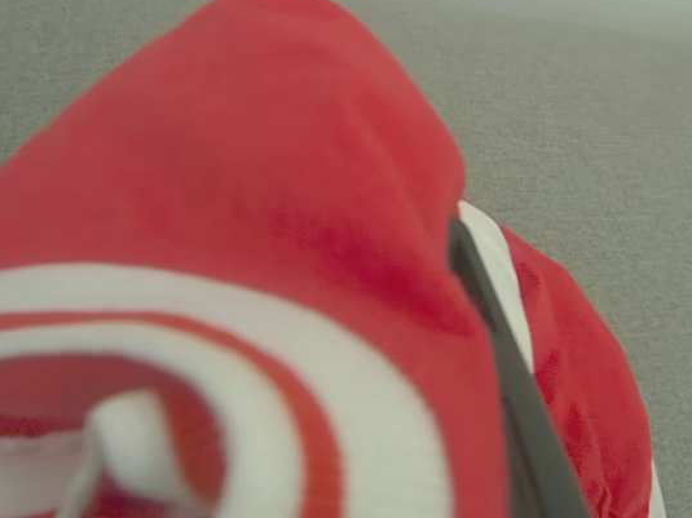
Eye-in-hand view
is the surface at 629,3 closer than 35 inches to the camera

Yes.

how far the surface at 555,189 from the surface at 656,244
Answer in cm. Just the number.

6.1

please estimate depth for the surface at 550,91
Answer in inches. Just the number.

15.9

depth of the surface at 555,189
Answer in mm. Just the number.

346

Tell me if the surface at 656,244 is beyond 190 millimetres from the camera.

Yes.

